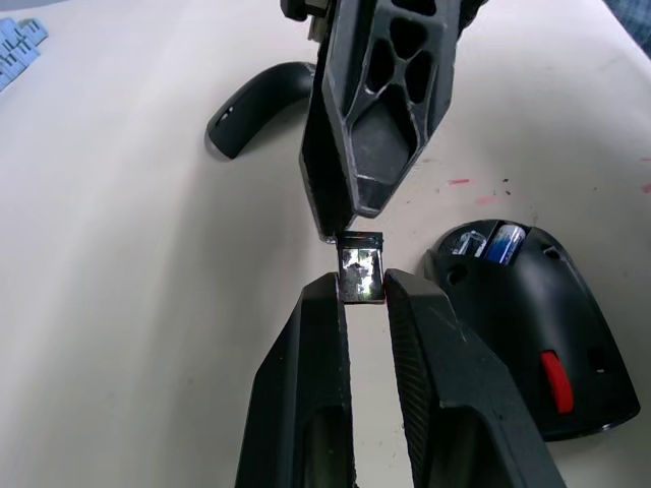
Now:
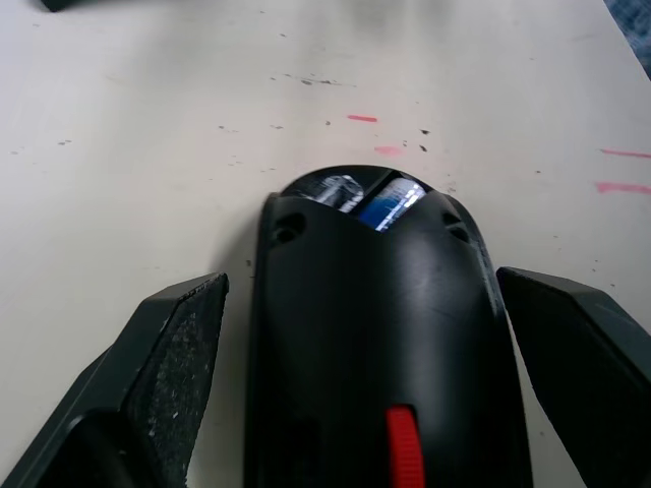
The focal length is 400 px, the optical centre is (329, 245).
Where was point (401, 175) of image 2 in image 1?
[505, 222]
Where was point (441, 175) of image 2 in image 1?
[526, 209]
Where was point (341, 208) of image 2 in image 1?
[476, 253]
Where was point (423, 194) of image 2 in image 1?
[524, 233]
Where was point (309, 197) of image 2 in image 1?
[456, 250]
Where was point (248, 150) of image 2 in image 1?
[395, 223]
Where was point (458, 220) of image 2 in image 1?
[550, 245]
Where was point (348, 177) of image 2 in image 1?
[474, 231]
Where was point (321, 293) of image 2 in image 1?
[484, 303]
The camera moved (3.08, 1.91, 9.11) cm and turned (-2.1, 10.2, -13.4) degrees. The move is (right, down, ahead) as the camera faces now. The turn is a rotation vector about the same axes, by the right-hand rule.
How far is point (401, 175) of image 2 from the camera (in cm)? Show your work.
Match in image 1: (505, 222)
Lens distortion: small
Corrected for the turn = (505, 222) rotated by (2.1, -10.2, 13.4) degrees = (428, 240)
Disparity in y = 240 - 175 = 65 px
Pixels from centre = 240 - 245 = -5 px
Depth = (focal length * move down - pixels from centre * move ahead) / disparity = (400 * 1.91 - (-5) * 9.11) / 65 = (764 - (-45.55)) / 65 = 809.55 / 65 = 12.5 cm
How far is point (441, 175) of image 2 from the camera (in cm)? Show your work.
Match in image 1: (526, 209)
Lens distortion: small
Corrected for the turn = (526, 209) rotated by (2.1, -10.2, 13.4) degrees = (449, 233)
Disparity in y = 233 - 175 = 58 px
Pixels from centre = 233 - 245 = -12 px
Depth = (focal length * move down - pixels from centre * move ahead) / disparity = (400 * 1.91 - (-12) * 9.11) / 58 = (764 - (-109.32)) / 58 = 873.32 / 58 = 15.1 cm
